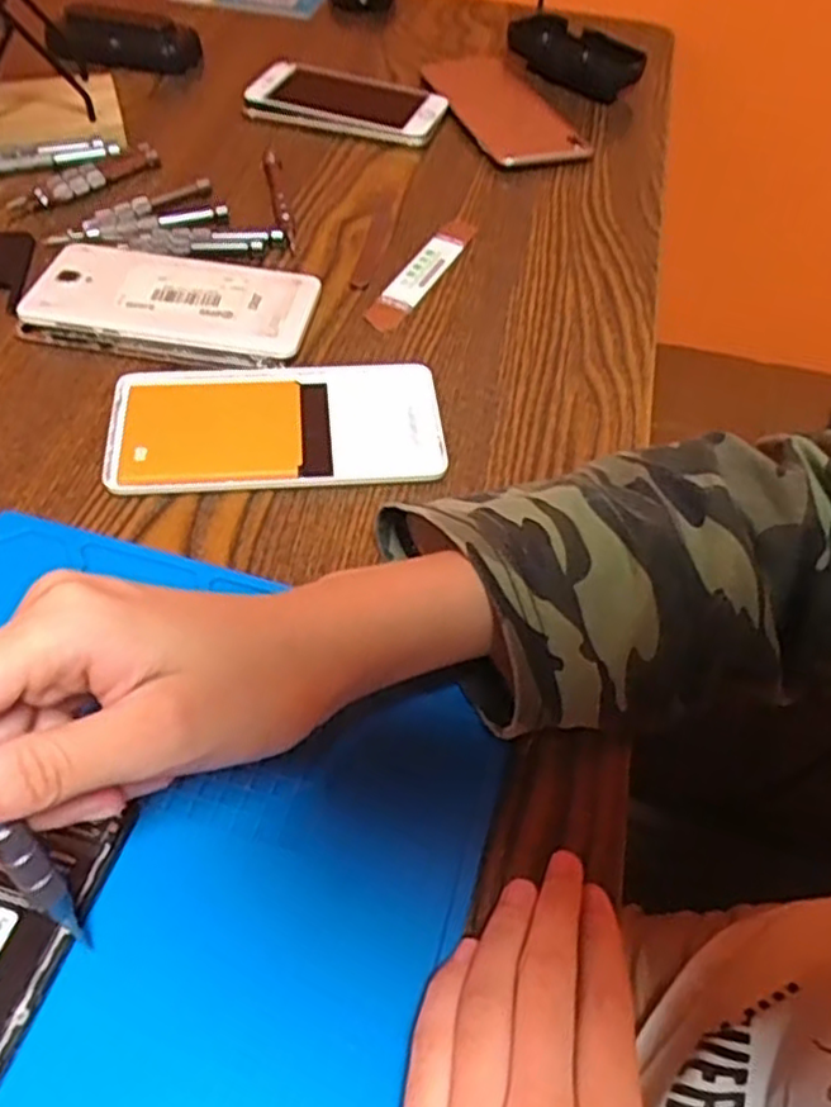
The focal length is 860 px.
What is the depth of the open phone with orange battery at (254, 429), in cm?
40.5
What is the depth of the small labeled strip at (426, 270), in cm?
49.7
